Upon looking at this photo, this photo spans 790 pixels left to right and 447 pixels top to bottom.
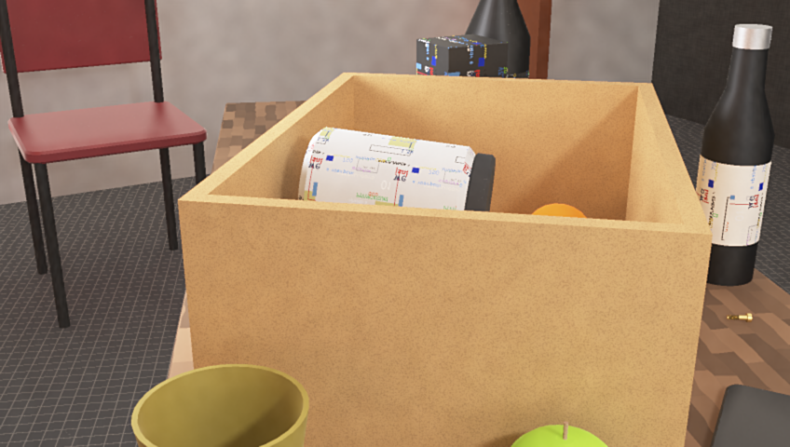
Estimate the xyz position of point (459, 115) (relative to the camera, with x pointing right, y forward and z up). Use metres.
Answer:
(0.064, 0.860, 0.107)

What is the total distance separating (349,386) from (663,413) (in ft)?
0.61

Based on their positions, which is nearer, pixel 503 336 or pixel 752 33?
pixel 503 336

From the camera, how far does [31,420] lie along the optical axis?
181.5 centimetres

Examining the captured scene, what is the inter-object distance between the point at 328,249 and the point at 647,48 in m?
4.10

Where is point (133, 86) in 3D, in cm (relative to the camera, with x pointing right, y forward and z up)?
(-94.8, 317.2, 49.8)

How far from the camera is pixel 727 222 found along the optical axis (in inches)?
30.84

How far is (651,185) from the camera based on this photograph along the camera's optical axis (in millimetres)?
648

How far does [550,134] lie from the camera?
33.44 inches

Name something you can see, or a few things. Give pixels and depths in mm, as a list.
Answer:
- bottle [738,160]: 763 mm

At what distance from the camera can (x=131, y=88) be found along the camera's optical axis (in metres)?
3.17

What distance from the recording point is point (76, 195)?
10.426ft

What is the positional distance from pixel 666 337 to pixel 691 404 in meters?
0.16

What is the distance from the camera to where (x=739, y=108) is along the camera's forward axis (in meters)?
0.76

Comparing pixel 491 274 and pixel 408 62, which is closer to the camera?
pixel 491 274

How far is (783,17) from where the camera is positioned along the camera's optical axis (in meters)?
3.65

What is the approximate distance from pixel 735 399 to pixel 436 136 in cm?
38.9

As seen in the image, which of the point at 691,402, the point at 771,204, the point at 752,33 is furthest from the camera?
the point at 771,204
